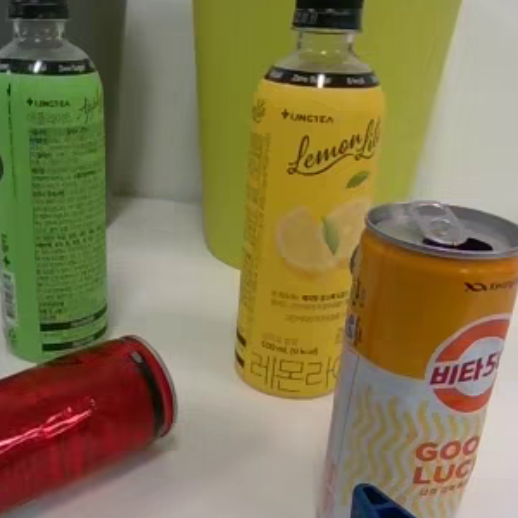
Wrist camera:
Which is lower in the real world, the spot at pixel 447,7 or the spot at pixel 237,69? spot at pixel 237,69
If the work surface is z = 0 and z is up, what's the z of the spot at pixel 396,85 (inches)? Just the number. 5.7
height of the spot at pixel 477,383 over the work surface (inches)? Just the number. 3.4
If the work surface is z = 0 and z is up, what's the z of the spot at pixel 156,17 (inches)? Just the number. 6.8
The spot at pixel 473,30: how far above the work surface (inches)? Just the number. 6.8
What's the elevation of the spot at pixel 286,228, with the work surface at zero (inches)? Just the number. 3.9
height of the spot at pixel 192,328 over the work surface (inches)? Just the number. 0.0
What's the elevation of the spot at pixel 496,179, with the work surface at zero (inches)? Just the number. 1.9
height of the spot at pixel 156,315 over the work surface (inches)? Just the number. 0.0
